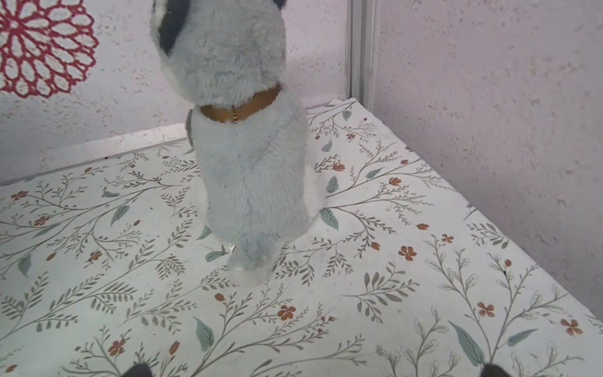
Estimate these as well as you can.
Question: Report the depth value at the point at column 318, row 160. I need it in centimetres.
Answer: I'd estimate 44.6 centimetres.

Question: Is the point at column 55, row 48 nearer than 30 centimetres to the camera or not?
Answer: No

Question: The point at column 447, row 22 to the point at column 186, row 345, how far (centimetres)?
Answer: That's roughly 42.1 centimetres.

